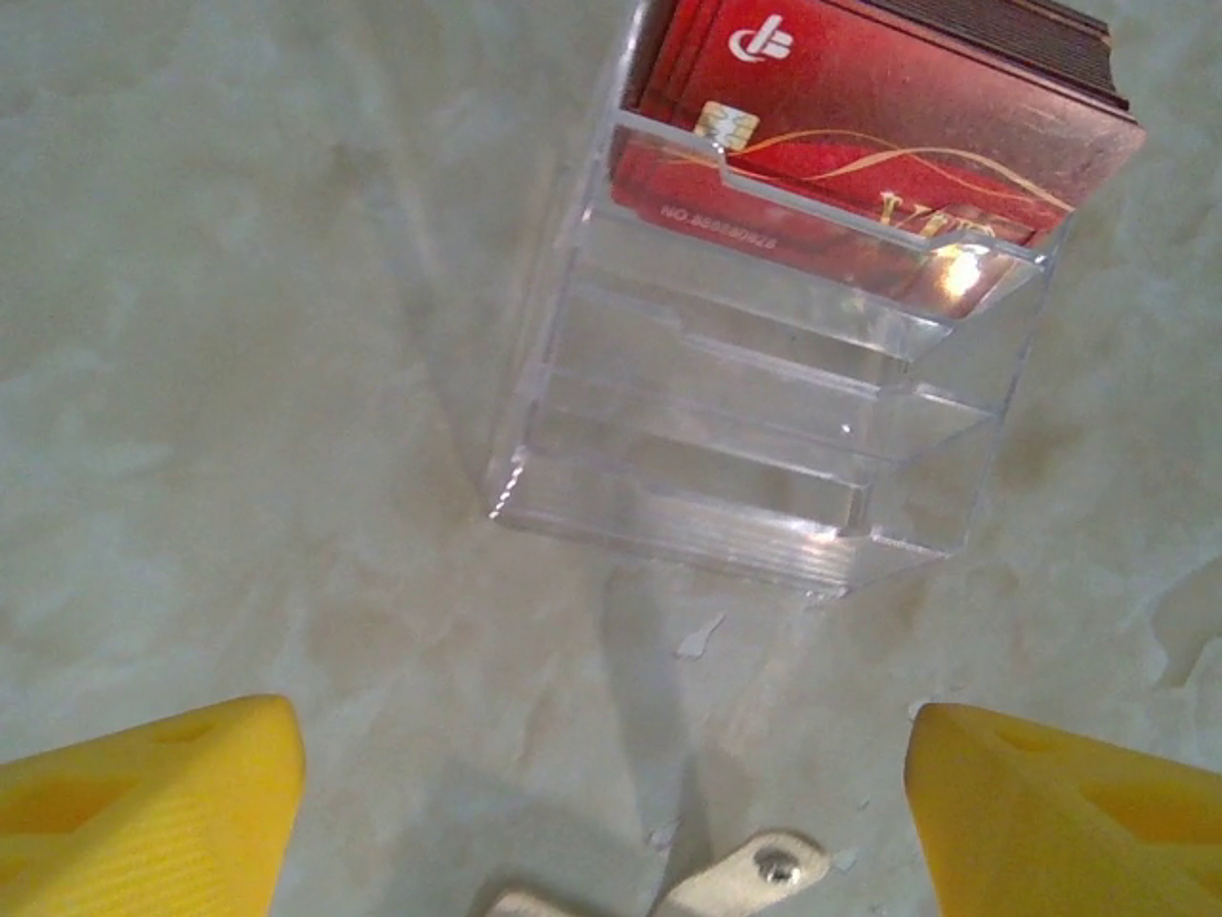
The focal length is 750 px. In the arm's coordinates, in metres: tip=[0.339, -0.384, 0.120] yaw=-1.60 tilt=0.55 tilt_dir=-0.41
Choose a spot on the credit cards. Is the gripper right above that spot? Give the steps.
Credit cards: at (862, 117)
Where the gripper would land: (516, 616)
Error right in the picture ≈ 0.057 m
Error up in the picture ≈ 0.103 m
Picture right, in the arm's axes = (cos(yaw), sin(yaw)) = (cos(-1.60), sin(-1.60)) = (-0.029, -1.000)
Picture up, in the arm's axes = (-sin(yaw), cos(yaw)) = (1.000, -0.029)
Move = error right × picture right + error up × picture up = 0.057 × (-0.029, -1.000) + 0.103 × (1.000, -0.029) = (0.101, -0.060) m
Target = tip + move = (0.339, -0.384) + (0.101, -0.060) = (0.440, -0.444) m
Distance to move = √(0.101² + (-0.060)²) = 0.117 m
Lined up (within 0.02 m)? 0.117 ≥ 0.02, so no
